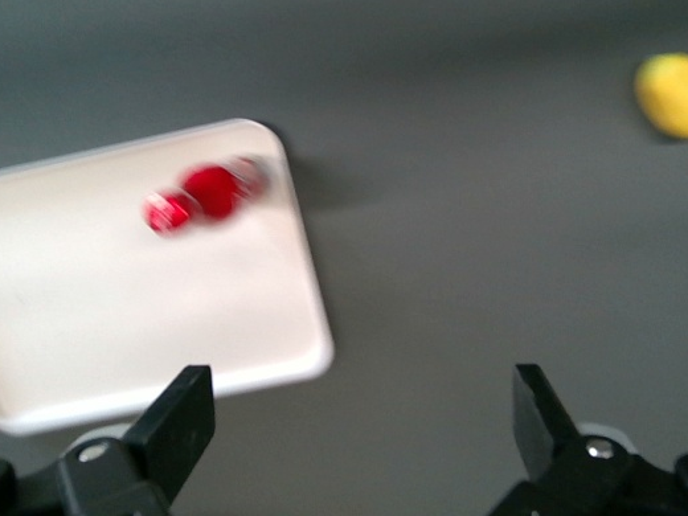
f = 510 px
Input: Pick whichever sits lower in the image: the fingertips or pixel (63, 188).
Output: The fingertips
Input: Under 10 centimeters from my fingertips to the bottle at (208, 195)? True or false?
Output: False
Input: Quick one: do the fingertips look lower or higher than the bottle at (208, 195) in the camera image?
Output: Lower
